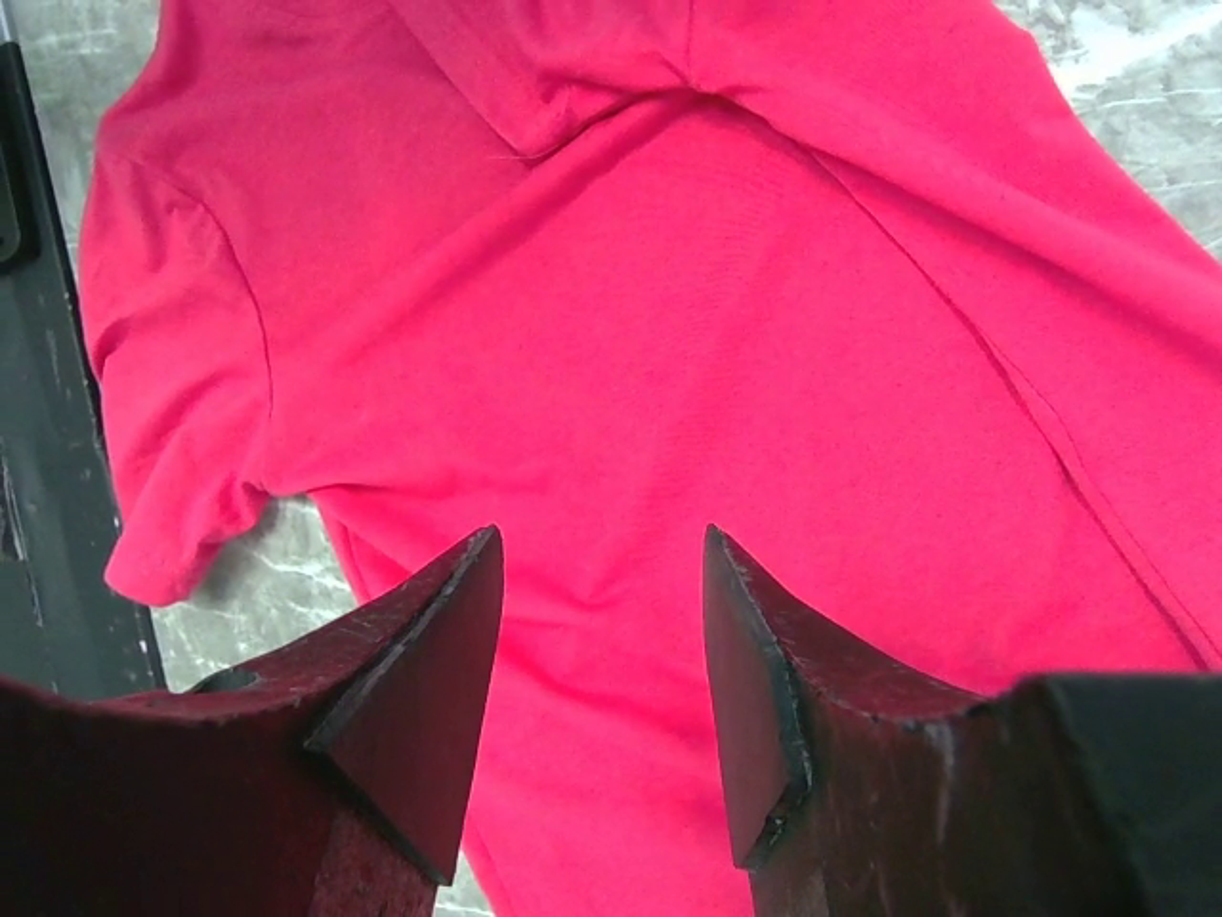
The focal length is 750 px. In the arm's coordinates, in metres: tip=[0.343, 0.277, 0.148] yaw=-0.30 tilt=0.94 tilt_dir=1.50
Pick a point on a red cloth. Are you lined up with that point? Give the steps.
Red cloth: pixel (583, 276)
Going straight down, the gripper lands at: (723, 514)
Error right in the image ≈ -0.054 m
Error up in the image ≈ 0.090 m
Image right, in the arm's axes = (cos(yaw), sin(yaw)) = (cos(-0.30), sin(-0.30)) = (0.955, -0.296)
Image up, in the arm's axes = (-sin(yaw), cos(yaw)) = (0.296, 0.955)
Move = error right · image right + error up · image up = -0.054 · (0.955, -0.296) + 0.090 · (0.296, 0.955) = (-0.025, 0.102) m
Goal = tip + move = (0.343, 0.277) + (-0.025, 0.102) = (0.318, 0.379) m
Length of the move = √((-0.025)² + 0.102²) = 0.105 m
Lined up (within 0.02 m)? 0.105 ≥ 0.02, so no
